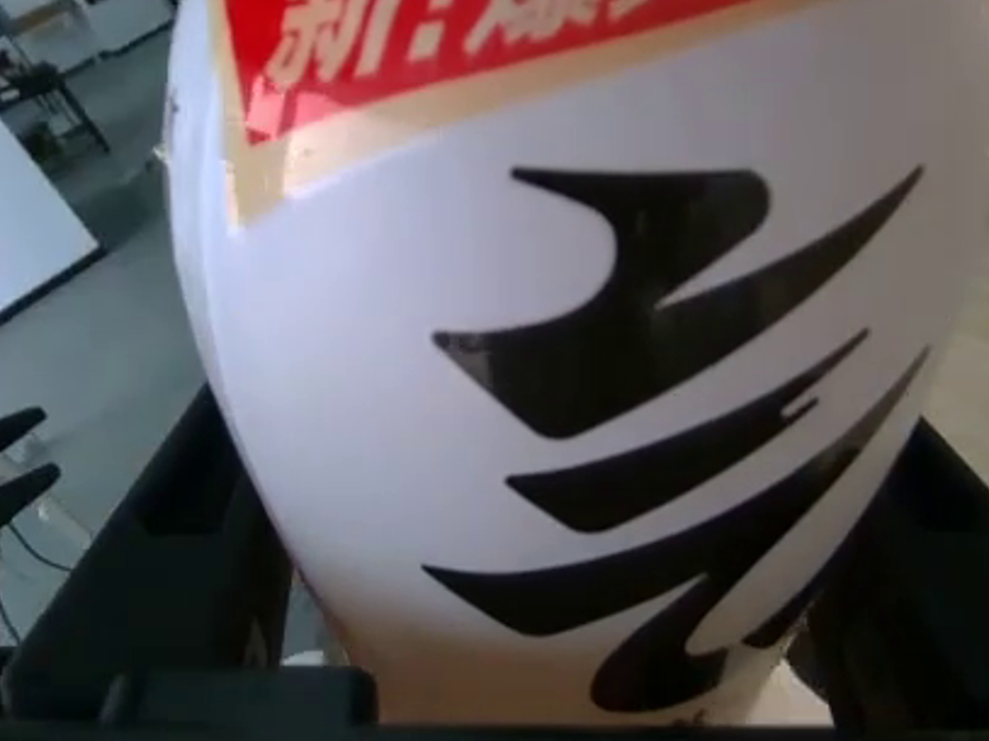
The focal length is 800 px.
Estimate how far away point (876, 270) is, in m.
0.060
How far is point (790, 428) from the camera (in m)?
0.064
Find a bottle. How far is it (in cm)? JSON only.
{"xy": [584, 142], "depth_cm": 5.4}
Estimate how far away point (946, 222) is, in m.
0.062
